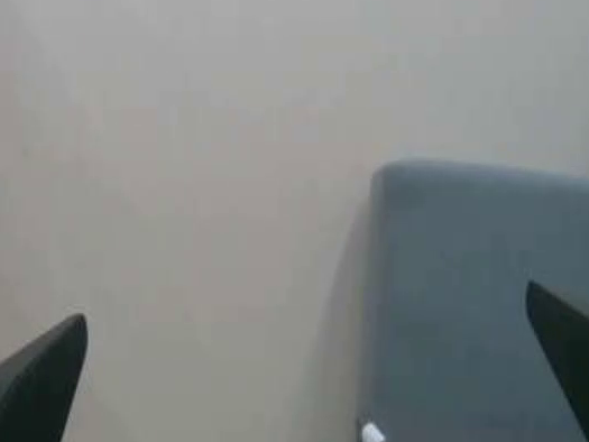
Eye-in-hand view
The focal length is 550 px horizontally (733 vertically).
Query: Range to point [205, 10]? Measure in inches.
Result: 40.8
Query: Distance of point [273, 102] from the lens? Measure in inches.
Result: 41.1
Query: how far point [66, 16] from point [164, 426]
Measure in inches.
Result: 23.9
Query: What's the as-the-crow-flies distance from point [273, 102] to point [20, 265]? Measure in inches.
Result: 20.8
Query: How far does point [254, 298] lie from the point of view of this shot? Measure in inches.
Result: 41.1
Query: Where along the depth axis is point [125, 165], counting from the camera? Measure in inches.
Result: 40.5
